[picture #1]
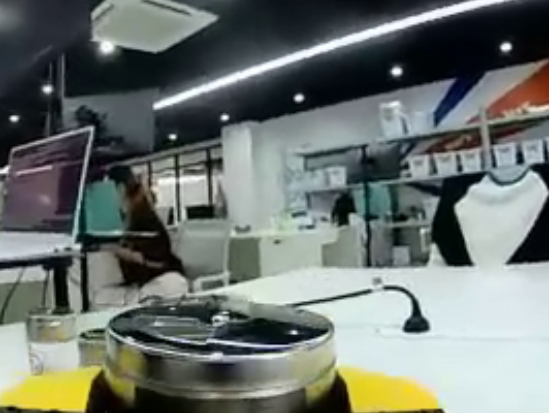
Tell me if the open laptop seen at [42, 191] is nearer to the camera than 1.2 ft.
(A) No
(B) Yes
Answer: (A)
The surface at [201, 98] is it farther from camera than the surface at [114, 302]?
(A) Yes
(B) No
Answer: (A)
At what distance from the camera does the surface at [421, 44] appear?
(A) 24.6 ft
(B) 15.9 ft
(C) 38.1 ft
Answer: (B)
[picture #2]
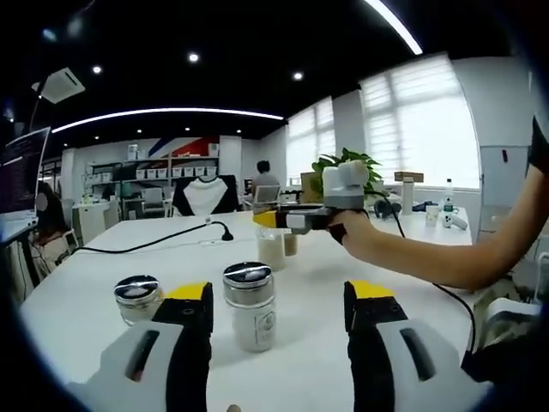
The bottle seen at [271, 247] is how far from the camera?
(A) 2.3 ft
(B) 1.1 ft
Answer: (B)
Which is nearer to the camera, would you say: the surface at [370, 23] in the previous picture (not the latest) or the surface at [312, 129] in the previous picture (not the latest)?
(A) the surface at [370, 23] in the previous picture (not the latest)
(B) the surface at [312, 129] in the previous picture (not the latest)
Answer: (A)
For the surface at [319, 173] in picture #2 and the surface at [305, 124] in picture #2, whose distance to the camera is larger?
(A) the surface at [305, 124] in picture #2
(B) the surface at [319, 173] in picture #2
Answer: (A)
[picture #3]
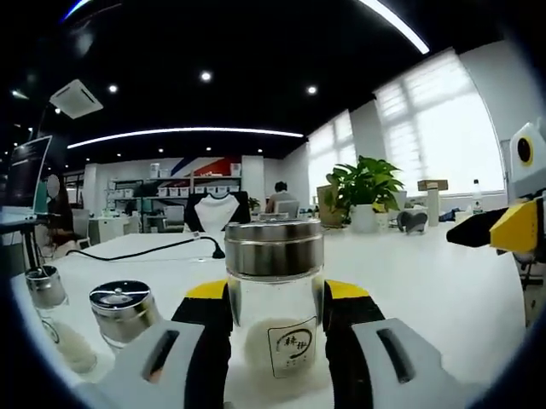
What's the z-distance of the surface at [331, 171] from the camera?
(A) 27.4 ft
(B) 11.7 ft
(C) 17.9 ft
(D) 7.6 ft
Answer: (B)
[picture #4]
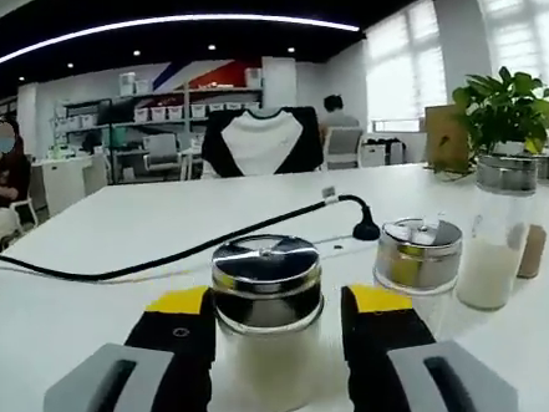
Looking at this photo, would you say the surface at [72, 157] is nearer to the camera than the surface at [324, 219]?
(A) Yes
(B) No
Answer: (B)
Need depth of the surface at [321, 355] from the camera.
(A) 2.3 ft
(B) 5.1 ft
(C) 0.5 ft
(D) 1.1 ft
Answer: (C)
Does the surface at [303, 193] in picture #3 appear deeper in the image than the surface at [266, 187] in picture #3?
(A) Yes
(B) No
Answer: (B)
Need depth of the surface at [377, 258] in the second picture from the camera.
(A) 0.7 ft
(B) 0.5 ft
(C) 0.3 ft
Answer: (A)
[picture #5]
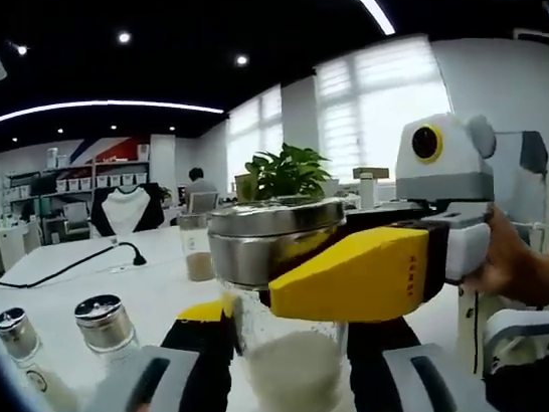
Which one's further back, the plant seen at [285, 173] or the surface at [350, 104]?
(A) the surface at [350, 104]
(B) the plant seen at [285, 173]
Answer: (A)
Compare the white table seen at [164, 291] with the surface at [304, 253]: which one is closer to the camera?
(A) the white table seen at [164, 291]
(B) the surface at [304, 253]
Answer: (B)
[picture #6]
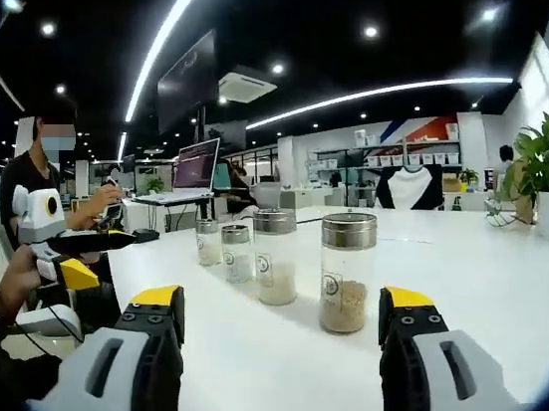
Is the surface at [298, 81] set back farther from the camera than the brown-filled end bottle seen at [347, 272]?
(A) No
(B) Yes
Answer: (B)
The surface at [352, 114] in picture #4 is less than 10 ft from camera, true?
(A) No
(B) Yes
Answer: (A)
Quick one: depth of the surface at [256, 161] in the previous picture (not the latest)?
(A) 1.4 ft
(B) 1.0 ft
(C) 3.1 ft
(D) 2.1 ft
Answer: (C)
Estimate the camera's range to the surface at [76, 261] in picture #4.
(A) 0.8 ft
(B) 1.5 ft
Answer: (A)
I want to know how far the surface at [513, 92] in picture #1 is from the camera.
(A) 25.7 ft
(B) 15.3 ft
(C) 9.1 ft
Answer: (B)
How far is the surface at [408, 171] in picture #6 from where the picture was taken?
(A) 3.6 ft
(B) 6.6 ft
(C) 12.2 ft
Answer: (A)
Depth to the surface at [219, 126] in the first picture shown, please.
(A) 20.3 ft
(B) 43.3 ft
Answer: (A)
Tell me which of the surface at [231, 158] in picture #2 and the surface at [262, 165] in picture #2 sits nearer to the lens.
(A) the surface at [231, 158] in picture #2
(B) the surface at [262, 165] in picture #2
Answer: (B)
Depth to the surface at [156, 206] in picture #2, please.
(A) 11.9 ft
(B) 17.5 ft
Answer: (A)
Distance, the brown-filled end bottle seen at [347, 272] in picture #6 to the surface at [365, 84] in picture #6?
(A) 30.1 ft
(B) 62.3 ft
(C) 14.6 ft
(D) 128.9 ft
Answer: (C)
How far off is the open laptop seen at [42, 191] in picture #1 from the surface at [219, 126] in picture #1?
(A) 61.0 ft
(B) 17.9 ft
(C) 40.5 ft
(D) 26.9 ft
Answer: (B)
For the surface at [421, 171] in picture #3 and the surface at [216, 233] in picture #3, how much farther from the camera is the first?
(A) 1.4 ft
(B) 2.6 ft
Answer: (B)
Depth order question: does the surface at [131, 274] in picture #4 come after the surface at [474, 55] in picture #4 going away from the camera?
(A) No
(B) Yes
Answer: (A)
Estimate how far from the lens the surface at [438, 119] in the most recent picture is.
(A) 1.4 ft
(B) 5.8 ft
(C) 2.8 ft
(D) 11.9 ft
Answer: (D)
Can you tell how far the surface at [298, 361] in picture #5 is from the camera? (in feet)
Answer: 0.2 ft
